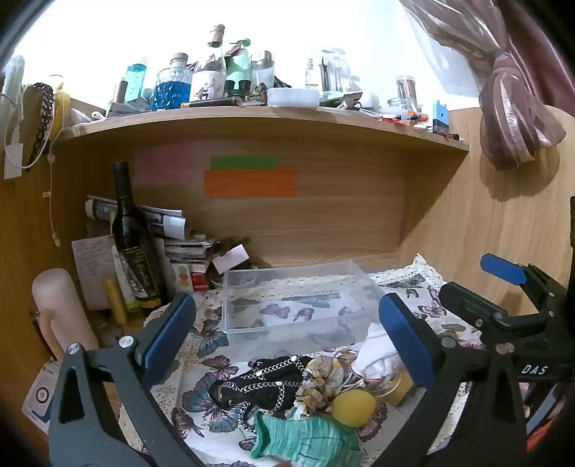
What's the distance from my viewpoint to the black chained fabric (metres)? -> 0.189 meters
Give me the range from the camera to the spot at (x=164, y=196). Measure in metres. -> 0.441 meters
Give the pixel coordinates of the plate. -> Not in the image
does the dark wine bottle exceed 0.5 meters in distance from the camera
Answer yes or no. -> No
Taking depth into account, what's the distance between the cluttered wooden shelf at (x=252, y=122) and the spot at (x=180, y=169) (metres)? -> 0.242 meters
